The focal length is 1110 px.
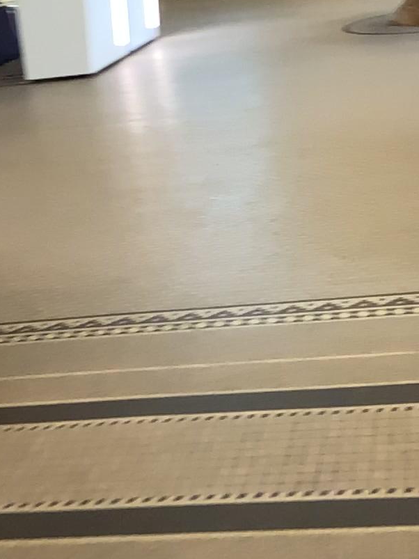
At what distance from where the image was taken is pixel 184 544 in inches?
102

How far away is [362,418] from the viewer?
121 inches

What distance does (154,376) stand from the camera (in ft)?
11.6

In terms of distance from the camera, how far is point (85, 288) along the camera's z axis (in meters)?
4.41

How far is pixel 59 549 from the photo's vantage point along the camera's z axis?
2.66 m

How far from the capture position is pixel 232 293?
416 cm

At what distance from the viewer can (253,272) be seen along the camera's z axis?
4328 mm

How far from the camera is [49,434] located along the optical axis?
10.6ft
